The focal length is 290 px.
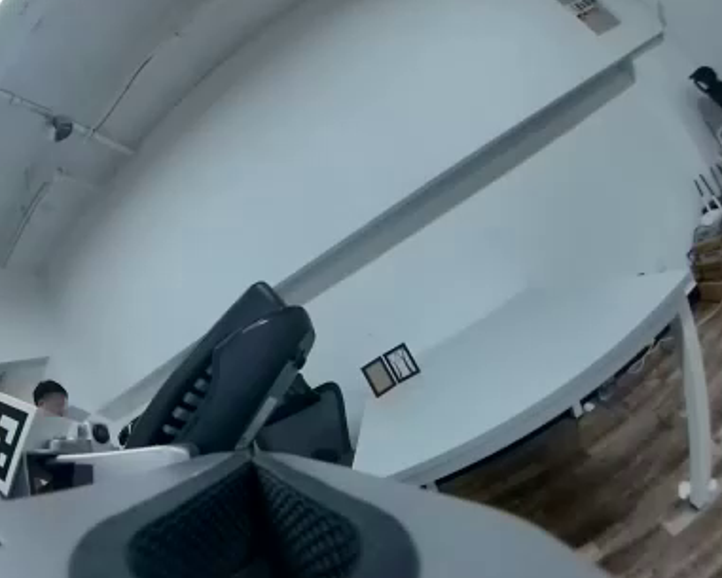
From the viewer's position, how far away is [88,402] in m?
1.463

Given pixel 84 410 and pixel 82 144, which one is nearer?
pixel 82 144

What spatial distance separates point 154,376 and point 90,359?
709 millimetres

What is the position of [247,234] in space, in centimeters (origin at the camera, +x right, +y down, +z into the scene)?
(-60.0, -30.9, 145.7)

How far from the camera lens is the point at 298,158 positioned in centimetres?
145.3

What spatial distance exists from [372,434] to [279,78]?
1.879 m

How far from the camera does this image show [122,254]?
59.67 inches

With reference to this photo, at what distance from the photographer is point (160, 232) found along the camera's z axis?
149.7 cm

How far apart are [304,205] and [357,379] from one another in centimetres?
96.4

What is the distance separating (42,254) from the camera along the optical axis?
1.476 m

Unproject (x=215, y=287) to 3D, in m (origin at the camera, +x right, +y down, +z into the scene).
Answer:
(-0.807, -0.020, 1.461)

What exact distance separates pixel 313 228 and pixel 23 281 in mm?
2555

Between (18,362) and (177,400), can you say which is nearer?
(177,400)

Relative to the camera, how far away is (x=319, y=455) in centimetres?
109.0

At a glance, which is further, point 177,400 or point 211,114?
point 211,114

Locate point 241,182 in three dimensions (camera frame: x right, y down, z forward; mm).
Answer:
(-637, -613, 1469)

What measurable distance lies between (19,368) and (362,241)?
8.850ft

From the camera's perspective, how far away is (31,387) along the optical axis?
4.466 feet

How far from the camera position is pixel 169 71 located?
1289 mm

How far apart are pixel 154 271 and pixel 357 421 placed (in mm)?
1544

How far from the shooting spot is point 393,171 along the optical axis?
142.1 cm
